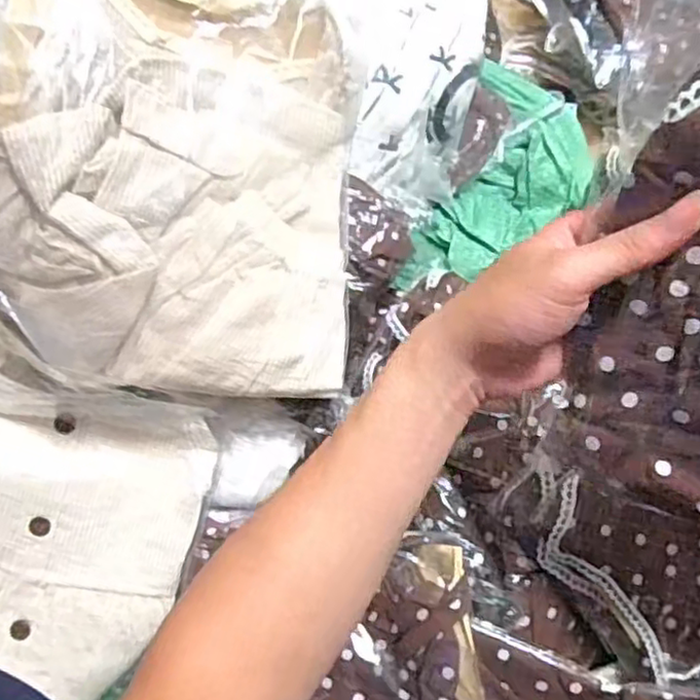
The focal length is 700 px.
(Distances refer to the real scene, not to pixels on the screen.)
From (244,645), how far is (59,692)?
0.295m

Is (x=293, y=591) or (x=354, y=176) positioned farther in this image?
(x=354, y=176)

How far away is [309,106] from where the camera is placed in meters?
0.513

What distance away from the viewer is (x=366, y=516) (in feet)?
1.200

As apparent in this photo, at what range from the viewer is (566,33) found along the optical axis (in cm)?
97.7

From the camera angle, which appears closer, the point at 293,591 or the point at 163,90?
the point at 293,591

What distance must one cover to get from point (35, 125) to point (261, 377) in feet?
0.714

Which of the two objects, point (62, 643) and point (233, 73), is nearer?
point (233, 73)

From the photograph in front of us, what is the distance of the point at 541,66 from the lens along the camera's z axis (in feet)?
3.258

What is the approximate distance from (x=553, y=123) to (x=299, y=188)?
348mm

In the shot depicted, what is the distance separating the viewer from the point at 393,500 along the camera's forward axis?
37.0cm

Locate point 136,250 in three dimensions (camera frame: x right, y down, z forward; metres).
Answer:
(-0.138, -0.064, 0.455)

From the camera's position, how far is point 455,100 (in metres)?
0.608

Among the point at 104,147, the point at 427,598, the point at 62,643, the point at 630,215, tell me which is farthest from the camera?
the point at 62,643

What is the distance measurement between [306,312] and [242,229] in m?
0.077

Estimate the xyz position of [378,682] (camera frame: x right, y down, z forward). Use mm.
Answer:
(21, 242, 503)

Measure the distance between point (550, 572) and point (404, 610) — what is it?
0.110 meters

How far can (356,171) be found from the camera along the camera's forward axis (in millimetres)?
584

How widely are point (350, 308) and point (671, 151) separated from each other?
286mm

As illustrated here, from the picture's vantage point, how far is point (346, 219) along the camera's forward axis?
549mm

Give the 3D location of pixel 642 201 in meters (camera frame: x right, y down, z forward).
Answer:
(0.133, -0.067, 0.323)

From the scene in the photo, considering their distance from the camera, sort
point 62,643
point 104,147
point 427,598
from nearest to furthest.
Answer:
point 104,147 → point 427,598 → point 62,643

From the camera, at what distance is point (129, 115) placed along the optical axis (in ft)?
1.457
